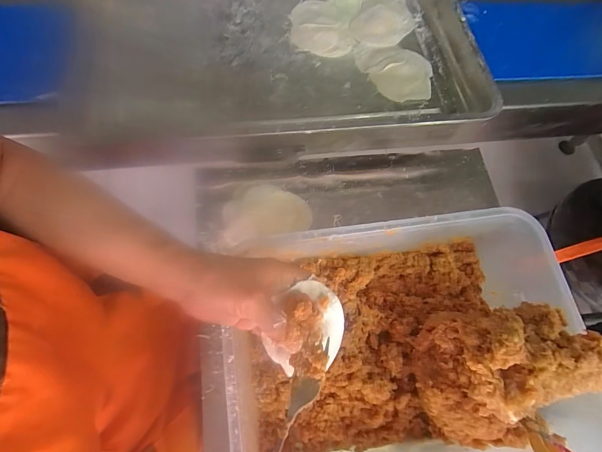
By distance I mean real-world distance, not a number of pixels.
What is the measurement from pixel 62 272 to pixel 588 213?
909 millimetres

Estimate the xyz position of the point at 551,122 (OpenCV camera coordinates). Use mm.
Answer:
(468, -193, 575)

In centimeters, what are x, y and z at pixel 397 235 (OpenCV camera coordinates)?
(11.5, 1.2, 36.9)

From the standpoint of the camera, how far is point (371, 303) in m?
0.412

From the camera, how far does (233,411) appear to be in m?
0.279

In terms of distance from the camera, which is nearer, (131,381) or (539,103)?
(131,381)

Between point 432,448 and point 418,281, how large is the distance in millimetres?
195

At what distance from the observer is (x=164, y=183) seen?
0.535 meters

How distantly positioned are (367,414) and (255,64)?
517mm

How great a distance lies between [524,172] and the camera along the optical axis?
5.238 ft

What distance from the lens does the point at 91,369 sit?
0.255m

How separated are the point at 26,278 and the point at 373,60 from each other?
0.523m

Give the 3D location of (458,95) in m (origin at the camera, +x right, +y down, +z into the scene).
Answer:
(0.249, -0.205, 0.486)

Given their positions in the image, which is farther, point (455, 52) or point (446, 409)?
point (455, 52)

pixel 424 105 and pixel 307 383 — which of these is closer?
pixel 307 383

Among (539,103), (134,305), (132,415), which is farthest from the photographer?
(539,103)

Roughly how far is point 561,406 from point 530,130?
19.23 inches

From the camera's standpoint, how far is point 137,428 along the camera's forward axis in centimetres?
32.7

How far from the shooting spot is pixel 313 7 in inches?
21.31

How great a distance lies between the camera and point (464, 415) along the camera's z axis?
1.077ft

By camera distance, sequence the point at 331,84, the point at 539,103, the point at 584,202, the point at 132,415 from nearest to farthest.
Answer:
the point at 132,415 < the point at 331,84 < the point at 539,103 < the point at 584,202

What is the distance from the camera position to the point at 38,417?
0.199m

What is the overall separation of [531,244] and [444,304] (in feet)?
0.421
